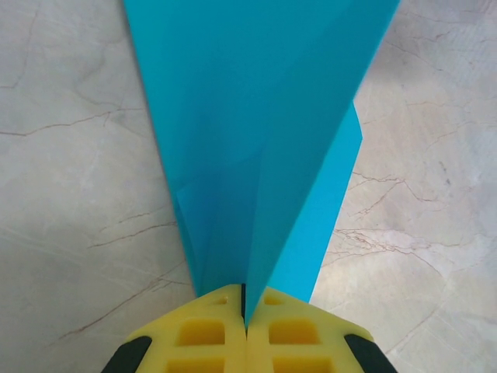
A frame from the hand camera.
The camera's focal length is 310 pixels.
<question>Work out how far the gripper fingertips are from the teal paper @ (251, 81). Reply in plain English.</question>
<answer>The teal paper @ (251, 81) lies roughly 7.6 cm from the fingertips.</answer>
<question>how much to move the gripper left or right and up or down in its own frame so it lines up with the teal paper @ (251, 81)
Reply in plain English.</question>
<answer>Aligning the claw with the teal paper @ (251, 81) in the end effector's frame takes 0.2 cm to the right and 5.8 cm up.</answer>
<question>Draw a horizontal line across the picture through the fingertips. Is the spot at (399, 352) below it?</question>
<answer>Yes.</answer>
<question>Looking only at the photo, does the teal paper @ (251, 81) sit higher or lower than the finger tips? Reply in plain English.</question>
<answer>The teal paper @ (251, 81) is higher in the photo.</answer>
